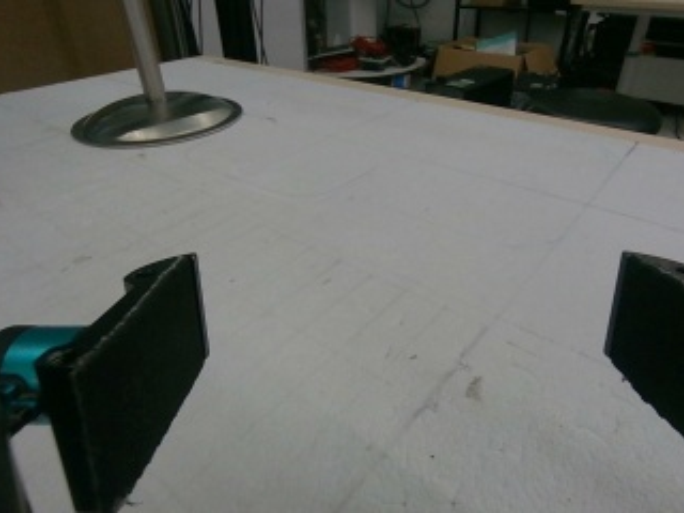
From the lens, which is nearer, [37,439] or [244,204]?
[37,439]

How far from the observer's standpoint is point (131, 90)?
52.8 cm

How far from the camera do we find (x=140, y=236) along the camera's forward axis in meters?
0.257

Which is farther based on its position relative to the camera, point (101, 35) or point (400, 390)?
point (101, 35)

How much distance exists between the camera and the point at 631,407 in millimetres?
152

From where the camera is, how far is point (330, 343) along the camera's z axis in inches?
7.24

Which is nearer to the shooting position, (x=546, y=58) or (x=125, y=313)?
(x=125, y=313)

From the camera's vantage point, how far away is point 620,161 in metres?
0.321

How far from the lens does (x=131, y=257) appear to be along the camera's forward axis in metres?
0.240

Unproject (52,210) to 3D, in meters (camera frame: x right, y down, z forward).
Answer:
(-0.176, -0.028, 0.287)

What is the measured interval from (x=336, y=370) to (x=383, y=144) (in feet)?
0.768

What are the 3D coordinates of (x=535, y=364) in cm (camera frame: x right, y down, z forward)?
(7.2, 4.0, 17.0)

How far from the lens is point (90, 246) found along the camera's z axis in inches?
9.86

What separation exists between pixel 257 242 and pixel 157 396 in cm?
17.4

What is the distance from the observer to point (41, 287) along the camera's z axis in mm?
222

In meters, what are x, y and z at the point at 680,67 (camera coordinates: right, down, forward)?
(1.188, -0.664, 1.575)

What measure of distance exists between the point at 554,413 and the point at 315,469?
0.081 m

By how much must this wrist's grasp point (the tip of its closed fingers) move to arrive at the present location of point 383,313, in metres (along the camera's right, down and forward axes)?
(0.005, 0.018, 0.085)

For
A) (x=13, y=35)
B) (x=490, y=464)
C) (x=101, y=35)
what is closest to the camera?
(x=490, y=464)

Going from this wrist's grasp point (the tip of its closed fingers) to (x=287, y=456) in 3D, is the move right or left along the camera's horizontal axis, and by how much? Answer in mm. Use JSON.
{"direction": "left", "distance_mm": 29}

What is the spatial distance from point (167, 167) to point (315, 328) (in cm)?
20.6

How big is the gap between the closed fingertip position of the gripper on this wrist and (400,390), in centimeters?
6.6

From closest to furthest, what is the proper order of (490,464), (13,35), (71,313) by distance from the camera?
1. (490,464)
2. (71,313)
3. (13,35)

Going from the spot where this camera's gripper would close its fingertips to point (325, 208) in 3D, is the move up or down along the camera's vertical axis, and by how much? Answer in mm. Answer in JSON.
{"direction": "up", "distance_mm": 35}

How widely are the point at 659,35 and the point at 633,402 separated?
6.835 ft

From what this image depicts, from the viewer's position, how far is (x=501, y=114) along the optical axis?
0.418m

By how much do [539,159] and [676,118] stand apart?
191.3 cm
